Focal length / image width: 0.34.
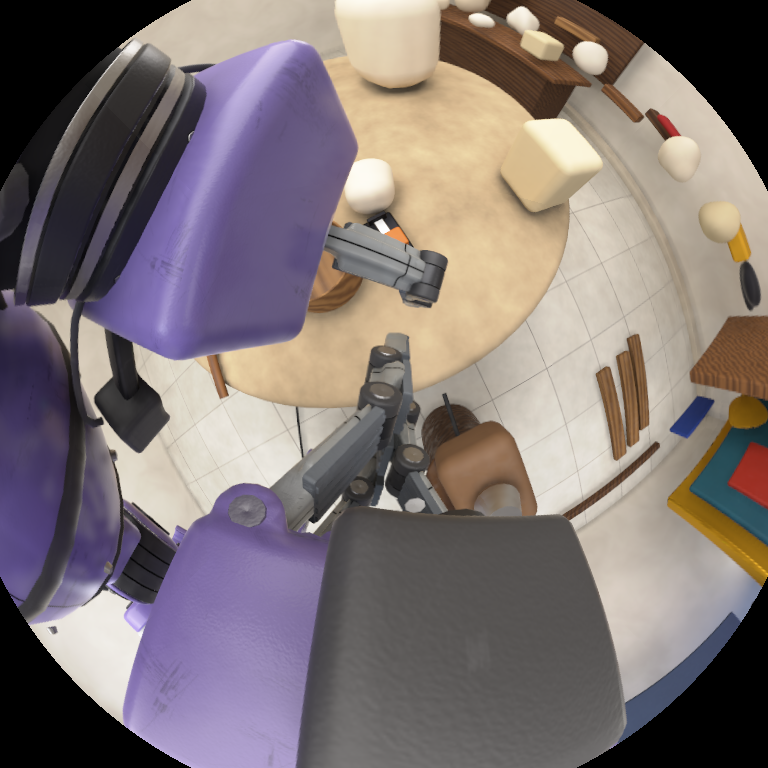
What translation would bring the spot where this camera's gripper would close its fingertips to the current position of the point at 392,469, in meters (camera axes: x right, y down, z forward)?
(0.001, 0.026, -0.051)

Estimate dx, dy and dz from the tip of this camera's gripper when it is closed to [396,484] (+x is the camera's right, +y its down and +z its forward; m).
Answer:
(0.003, 0.032, -0.051)

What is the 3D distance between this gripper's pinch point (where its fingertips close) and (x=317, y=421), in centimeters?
145.2

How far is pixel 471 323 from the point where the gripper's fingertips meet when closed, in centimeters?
55.5

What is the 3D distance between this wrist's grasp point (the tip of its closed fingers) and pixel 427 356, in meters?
0.522

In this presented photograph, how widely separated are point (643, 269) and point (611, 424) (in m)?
1.232

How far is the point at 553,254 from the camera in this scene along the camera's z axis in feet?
1.881

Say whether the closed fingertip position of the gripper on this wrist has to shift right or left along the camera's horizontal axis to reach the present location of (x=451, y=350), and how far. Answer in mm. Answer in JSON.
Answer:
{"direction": "right", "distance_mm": 172}

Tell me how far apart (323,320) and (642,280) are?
223.1 cm

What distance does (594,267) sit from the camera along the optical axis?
118.9cm

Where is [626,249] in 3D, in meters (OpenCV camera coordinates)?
(1.784, -0.989, 1.115)

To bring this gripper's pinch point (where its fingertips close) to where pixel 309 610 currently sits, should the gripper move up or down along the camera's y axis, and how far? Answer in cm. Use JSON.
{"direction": "down", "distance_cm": 2.3}

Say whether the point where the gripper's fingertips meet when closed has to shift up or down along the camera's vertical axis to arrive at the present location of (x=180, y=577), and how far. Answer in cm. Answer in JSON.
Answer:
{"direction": "down", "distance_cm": 2.1}

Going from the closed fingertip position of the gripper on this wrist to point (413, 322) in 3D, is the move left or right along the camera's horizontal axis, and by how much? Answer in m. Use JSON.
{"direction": "right", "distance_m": 0.073}

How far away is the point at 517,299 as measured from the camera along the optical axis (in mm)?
609

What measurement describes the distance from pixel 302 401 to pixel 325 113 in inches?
28.42

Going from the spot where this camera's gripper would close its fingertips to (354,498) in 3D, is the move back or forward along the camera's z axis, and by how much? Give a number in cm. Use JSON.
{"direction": "back", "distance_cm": 4.6}

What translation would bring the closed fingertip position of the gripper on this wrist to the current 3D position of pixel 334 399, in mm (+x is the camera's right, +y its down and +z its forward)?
(-139, 33, 549)

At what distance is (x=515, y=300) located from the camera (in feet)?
2.001

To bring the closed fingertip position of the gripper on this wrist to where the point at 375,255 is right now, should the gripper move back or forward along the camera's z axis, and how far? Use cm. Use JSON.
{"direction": "back", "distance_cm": 6.4}
